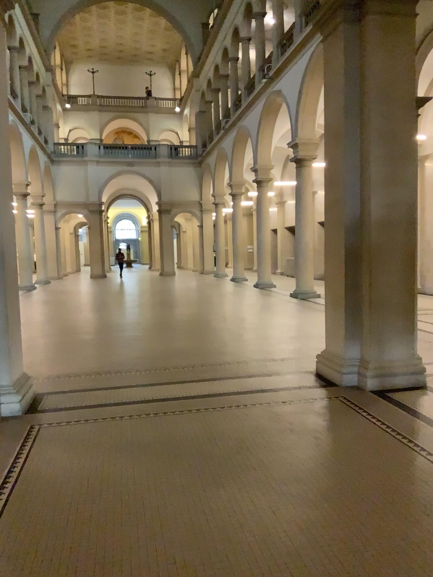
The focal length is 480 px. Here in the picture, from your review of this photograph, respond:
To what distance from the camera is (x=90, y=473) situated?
334 centimetres

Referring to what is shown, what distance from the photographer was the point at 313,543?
2.49m

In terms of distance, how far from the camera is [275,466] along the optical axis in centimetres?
337

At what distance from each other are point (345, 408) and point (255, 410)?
85 centimetres

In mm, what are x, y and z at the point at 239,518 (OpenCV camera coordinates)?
(134, 1350, 2740)

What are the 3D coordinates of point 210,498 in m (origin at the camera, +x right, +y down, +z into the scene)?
(-0.04, 1.34, 2.97)

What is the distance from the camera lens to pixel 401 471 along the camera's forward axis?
128 inches

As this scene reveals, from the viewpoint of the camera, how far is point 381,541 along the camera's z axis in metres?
2.49

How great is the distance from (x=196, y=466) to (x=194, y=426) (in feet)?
2.60

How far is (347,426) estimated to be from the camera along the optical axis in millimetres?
4082

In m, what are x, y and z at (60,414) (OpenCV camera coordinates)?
(-1.44, 1.23, 4.46)

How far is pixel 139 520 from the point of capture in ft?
9.00

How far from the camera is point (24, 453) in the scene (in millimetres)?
3654

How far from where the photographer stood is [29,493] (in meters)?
3.07
